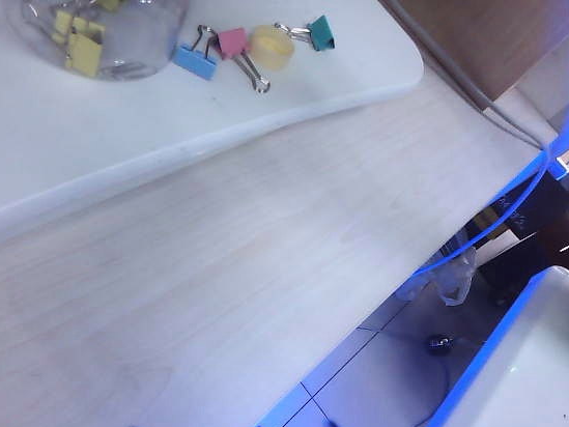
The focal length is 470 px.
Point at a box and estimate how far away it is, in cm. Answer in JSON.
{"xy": [132, 47], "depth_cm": 29.3}
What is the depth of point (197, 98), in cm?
29.9
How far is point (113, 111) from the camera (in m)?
0.265
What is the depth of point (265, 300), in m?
0.320
